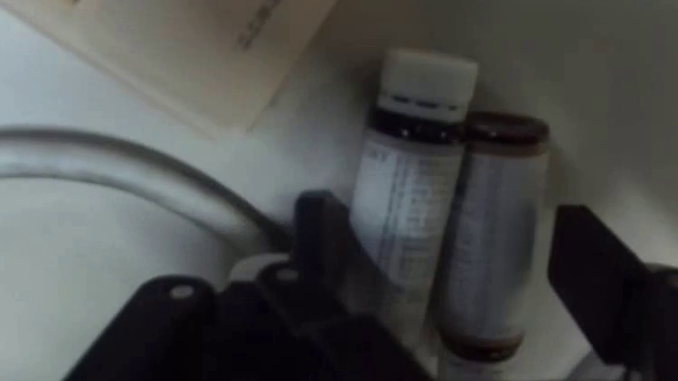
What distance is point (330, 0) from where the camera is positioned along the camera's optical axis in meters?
0.12

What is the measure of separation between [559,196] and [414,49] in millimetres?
71

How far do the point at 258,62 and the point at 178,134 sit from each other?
0.04 metres

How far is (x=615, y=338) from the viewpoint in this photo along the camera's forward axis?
0.450 ft

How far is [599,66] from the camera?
191mm

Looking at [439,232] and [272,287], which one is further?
[439,232]

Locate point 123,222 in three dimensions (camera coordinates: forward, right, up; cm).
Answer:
(14.9, -4.9, -0.7)

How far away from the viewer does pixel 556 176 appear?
199 millimetres

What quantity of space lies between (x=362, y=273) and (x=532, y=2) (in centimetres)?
8.4

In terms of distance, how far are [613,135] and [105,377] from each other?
0.541 ft

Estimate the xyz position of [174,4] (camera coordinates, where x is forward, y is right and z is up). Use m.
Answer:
(0.111, -0.028, 0.032)

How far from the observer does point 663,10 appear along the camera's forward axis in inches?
7.63

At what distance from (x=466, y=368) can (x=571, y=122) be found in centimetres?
7.7

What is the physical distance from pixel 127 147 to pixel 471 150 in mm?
80

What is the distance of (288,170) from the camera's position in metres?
0.16

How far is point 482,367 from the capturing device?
0.18 meters

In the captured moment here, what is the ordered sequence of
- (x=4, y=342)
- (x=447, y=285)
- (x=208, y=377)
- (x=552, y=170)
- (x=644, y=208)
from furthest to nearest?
(x=644, y=208) → (x=552, y=170) → (x=447, y=285) → (x=4, y=342) → (x=208, y=377)

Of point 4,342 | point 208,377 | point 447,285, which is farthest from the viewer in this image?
point 447,285

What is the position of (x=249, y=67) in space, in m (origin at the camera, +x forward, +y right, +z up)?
(0.119, -0.016, 0.022)

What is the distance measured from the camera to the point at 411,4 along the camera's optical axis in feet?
0.53

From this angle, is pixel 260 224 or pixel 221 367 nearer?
pixel 221 367

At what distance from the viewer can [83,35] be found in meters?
0.11

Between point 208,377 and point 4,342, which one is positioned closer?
point 208,377
